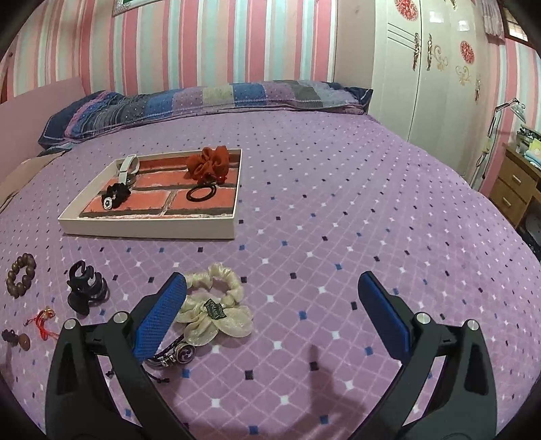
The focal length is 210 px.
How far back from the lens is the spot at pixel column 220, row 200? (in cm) 33.3 centimeters
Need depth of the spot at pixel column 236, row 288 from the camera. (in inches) 6.9 inches
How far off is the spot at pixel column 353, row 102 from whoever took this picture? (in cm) 105.1 centimeters
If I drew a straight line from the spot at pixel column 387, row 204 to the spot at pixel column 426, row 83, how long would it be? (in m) 1.412 meters
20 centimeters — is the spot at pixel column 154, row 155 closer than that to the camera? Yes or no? no
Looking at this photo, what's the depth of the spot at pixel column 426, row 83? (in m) 0.929 meters
